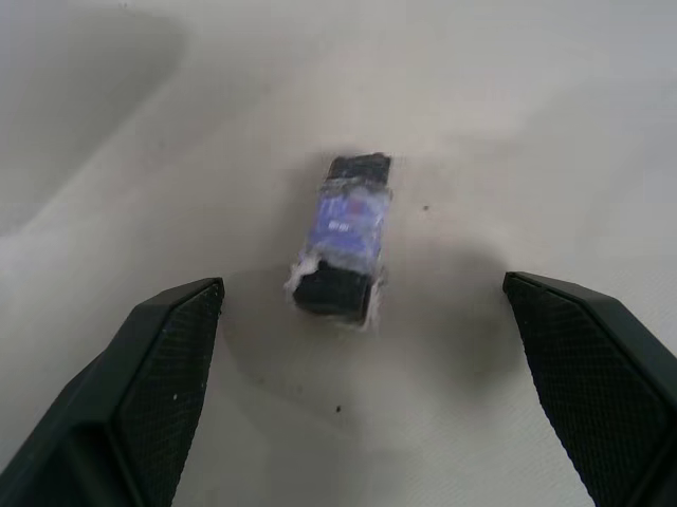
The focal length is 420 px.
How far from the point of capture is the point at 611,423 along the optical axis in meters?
0.065

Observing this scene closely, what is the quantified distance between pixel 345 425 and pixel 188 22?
4.93 inches

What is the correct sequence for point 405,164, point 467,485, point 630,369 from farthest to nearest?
point 405,164 > point 467,485 > point 630,369

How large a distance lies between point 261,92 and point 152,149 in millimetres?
35

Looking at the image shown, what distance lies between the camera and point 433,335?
0.323 ft

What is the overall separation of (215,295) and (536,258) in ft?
0.258

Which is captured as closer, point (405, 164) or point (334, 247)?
point (334, 247)

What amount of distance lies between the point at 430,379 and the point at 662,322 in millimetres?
59

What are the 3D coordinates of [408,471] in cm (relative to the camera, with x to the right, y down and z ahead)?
(1.7, 4.8, 8.9)

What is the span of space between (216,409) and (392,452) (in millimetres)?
40

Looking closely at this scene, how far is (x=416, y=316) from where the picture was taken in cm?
10.0

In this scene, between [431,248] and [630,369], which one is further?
[431,248]

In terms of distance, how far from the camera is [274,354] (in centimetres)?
9.7

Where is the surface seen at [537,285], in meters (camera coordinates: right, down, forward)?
(0.042, 0.007, 0.085)

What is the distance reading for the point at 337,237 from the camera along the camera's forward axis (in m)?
0.089

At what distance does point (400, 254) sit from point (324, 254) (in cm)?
2.6

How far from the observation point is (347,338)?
98 mm

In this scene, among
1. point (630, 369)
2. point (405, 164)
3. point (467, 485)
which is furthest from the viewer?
point (405, 164)

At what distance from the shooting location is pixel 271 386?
9.5 centimetres

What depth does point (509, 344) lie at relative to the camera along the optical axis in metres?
0.098

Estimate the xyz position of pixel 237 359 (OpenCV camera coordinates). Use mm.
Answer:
(-22, 25, 97)

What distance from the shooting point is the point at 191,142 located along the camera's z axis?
0.387 feet
